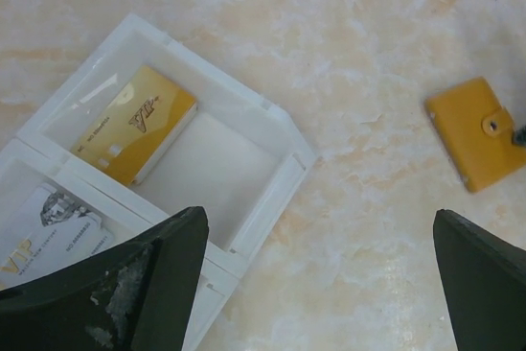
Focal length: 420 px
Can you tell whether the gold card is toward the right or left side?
Left.
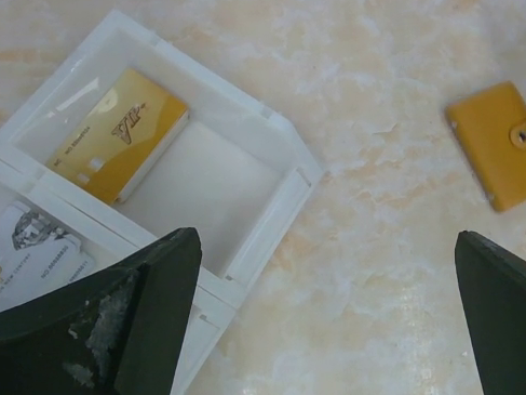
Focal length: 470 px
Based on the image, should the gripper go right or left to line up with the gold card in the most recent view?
Left.
